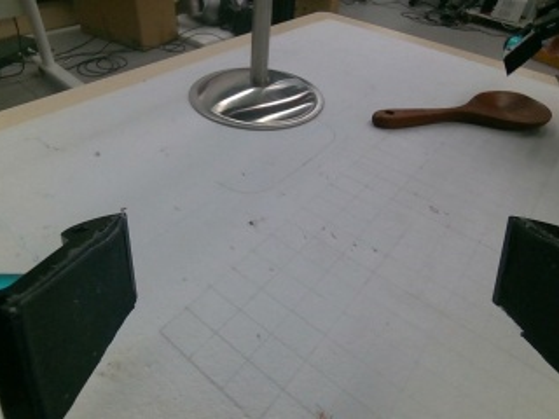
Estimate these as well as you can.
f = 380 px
Could you estimate how much farther the spoon at pixel (472, 110) is from the camera than the surface at (276, 168)?
Around 0.088 m, I think.
Is the surface at (484, 348) or is the surface at (95, 390) the farther one from the camera?
That's the surface at (484, 348).
If I'm looking through this camera, how far away is the surface at (130, 21)?
1.961 m, roughly.
